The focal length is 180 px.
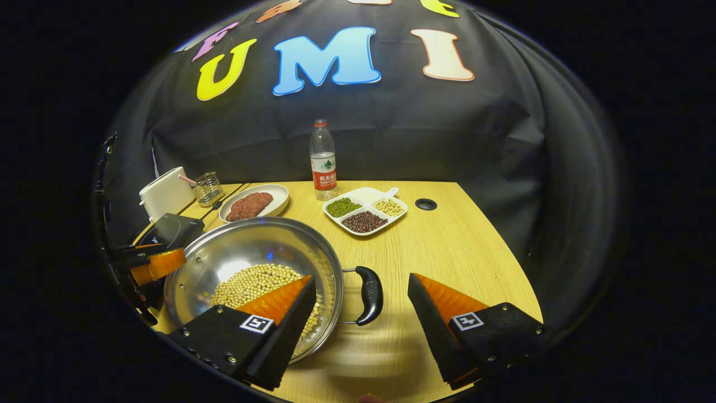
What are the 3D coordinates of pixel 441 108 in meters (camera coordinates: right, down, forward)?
(0.235, -0.315, 0.402)

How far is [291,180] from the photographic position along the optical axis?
589mm

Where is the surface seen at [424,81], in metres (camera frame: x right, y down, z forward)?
(0.188, -0.399, 0.367)

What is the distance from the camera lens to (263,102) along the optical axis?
440 mm

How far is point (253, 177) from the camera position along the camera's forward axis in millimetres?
594

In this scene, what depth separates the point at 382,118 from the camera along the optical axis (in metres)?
0.454

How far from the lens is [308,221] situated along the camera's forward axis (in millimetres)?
384

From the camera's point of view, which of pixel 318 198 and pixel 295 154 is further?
pixel 295 154

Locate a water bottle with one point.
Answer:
[322,159]

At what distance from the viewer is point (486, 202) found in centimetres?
49.1

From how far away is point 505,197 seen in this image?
443mm

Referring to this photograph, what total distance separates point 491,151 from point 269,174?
0.759 m

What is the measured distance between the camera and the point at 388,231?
334mm

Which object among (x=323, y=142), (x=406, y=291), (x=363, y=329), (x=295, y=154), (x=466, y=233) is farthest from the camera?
(x=295, y=154)

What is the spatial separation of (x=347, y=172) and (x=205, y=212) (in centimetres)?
49.4

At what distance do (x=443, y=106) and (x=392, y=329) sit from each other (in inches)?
22.78

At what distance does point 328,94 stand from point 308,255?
1.615ft

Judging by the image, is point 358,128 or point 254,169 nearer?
point 358,128
